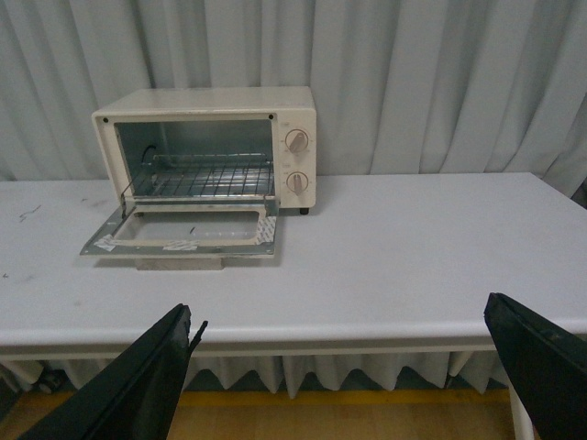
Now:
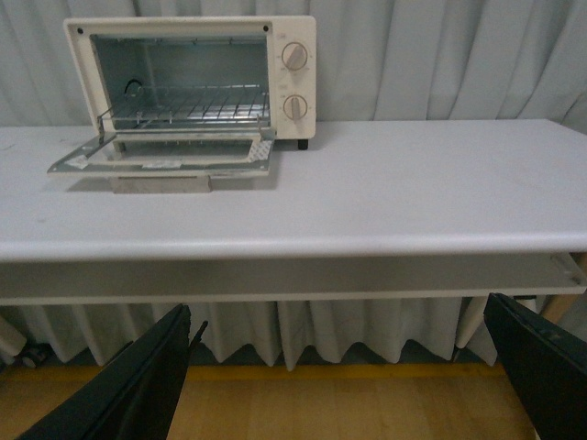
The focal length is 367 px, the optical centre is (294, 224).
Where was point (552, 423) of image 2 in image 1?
on the gripper
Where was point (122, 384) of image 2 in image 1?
on the gripper
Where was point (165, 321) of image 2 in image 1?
on the gripper
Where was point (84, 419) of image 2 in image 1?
on the gripper
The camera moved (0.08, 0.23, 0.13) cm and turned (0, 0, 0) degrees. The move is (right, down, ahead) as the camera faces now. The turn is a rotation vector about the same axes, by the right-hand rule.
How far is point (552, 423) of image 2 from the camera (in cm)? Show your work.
Match in image 1: it moves with the camera, so can't triangulate
Depth by eye ≈ 7.8 cm
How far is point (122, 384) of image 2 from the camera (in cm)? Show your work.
Match in image 1: it moves with the camera, so can't triangulate
Depth by eye ≈ 7.0 cm
